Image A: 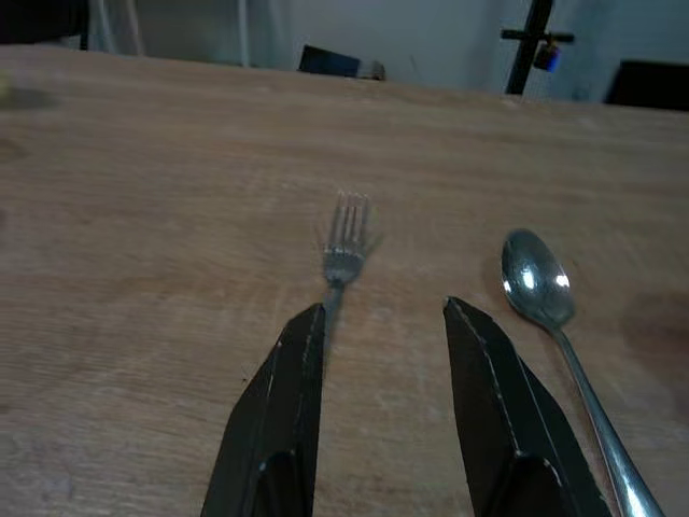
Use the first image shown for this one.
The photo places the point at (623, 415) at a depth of 20.6 centimeters.
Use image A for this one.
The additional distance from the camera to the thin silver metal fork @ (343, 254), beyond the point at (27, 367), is 7.6 centimeters.
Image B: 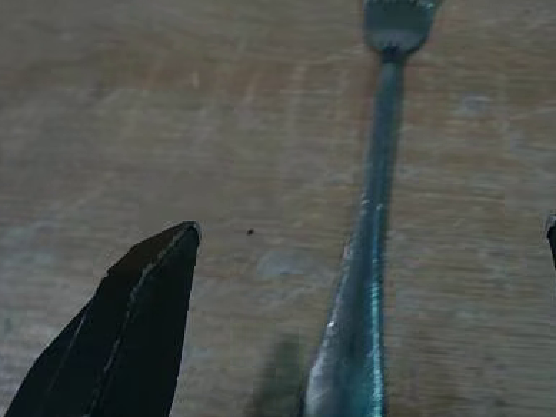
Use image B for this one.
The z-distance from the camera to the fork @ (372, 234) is 16.0 centimeters.
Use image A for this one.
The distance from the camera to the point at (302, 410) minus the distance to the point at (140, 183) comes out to -26.3 centimeters.
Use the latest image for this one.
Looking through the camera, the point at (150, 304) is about 8.6 centimeters away.
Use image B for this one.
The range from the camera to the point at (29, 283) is 16.1 centimeters.
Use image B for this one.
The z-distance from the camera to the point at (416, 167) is 17.1 centimeters.
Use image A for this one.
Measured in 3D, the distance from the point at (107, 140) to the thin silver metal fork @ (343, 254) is 26.3 centimeters.
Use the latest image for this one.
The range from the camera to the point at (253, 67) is 19.8 centimeters.
